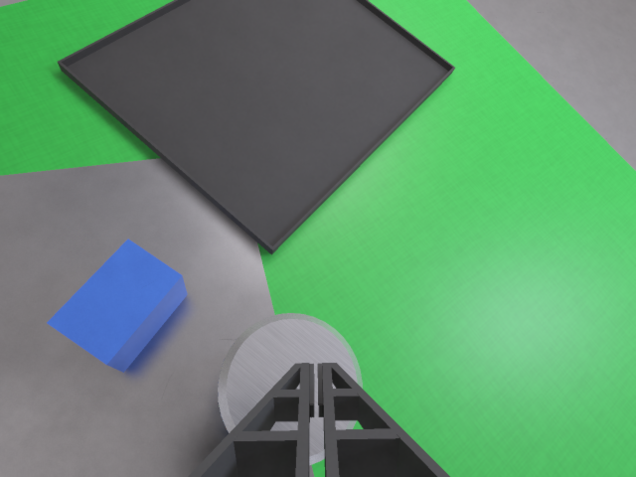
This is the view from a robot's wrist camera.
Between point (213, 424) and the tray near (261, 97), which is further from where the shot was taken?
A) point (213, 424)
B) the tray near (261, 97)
B
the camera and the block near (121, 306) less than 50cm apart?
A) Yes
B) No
A
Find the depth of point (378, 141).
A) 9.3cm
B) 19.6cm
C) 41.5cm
C
